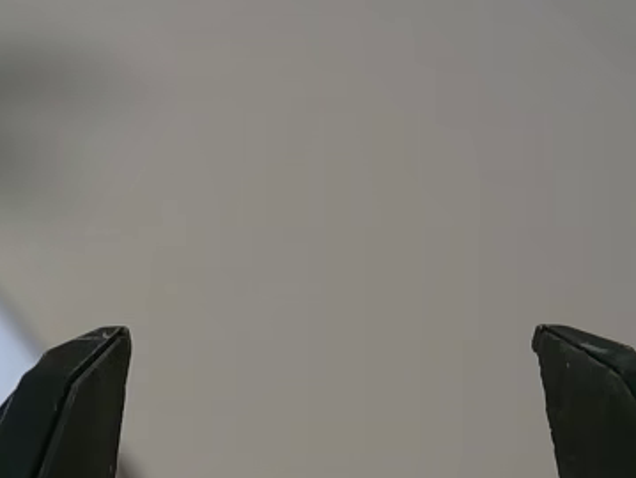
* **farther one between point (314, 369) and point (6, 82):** Point (6, 82).
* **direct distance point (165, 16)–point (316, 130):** 13.8 cm.
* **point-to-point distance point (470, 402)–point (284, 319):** 7.8 cm.
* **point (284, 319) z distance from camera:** 27.6 cm.
